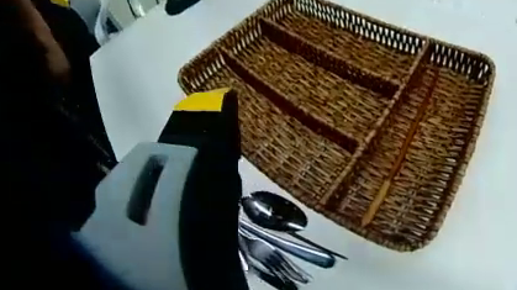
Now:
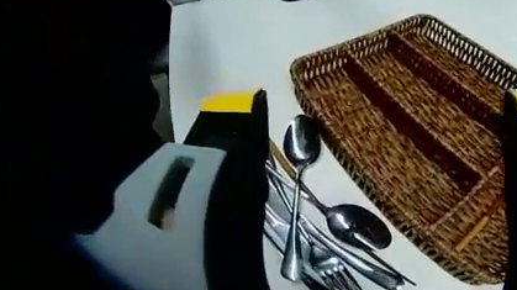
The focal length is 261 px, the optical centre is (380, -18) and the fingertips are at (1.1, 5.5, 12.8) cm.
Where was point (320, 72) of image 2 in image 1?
[208, 74]
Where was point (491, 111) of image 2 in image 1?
[363, 72]
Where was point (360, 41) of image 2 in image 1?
[232, 34]
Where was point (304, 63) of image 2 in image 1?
[188, 71]
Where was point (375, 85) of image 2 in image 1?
[248, 74]
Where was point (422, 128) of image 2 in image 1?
[293, 105]
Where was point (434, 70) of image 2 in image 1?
[302, 45]
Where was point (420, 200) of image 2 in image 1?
[318, 175]
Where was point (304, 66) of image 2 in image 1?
[190, 73]
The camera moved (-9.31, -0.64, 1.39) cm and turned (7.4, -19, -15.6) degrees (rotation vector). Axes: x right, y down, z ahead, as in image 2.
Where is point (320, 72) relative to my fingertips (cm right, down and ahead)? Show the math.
Same point in image 1: (208, 74)
Lens distortion: too large to triangulate
Depth: about 34.8 cm
Right of the camera: about -8.5 cm
Down from the camera: about 12.7 cm
Offset = (right, down, depth) - fingertips = (-8.5, 12.7, 34.8) - (1.1, 5.5, 12.8) = (-9.6, 7.2, 22.0) cm
Between the fingers? no
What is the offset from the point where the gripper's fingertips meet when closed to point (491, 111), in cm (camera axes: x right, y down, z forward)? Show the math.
Same point in image 1: (363, 72)
Lens distortion: too large to triangulate
Depth: about 27.0 cm
Right of the camera: about 13.7 cm
Down from the camera: about 15.8 cm
Offset = (right, down, depth) - fingertips = (13.7, 15.8, 27.0) - (1.1, 5.5, 12.8) = (12.6, 10.3, 14.2) cm
Between the fingers? no
